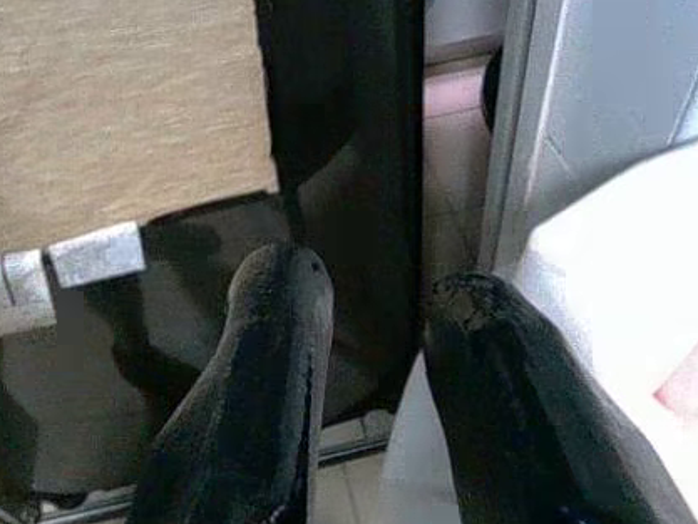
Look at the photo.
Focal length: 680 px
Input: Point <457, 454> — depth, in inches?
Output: Roughly 3.5 in.
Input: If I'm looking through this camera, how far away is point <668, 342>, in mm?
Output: 299 mm, roughly.
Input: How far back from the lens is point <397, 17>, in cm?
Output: I'd estimate 46.2 cm.
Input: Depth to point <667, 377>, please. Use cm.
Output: Estimated at 30.0 cm.
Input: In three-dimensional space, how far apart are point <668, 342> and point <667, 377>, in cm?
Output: Approximately 1.5 cm.
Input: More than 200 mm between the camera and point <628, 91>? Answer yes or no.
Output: yes
